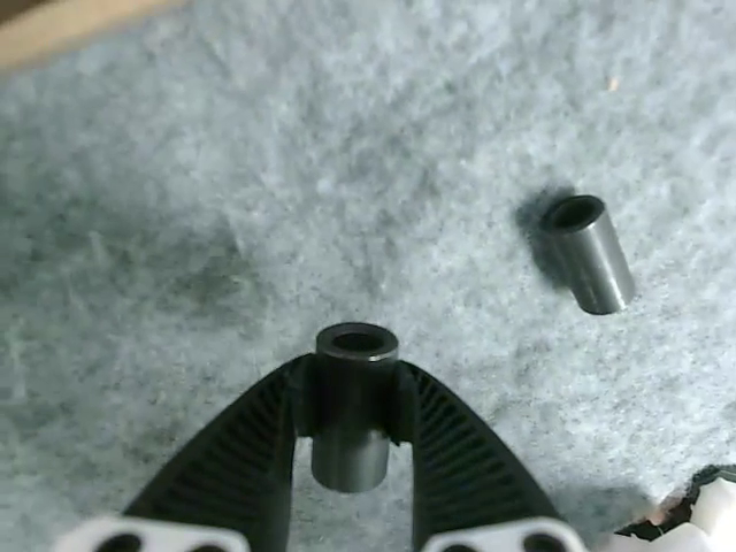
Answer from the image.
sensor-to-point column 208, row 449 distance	0.091 metres
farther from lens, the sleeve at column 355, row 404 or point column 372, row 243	Point column 372, row 243
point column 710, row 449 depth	0.222 metres
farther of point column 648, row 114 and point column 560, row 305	Point column 560, row 305
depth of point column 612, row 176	0.152 metres
